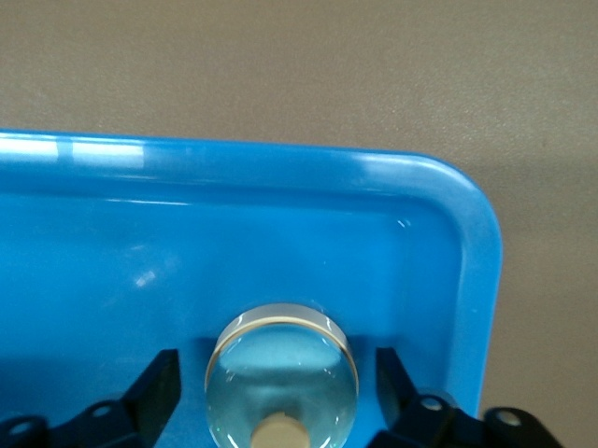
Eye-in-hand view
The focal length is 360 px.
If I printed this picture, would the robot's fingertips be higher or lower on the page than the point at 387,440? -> higher
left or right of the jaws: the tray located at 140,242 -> left
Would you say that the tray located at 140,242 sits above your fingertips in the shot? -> yes
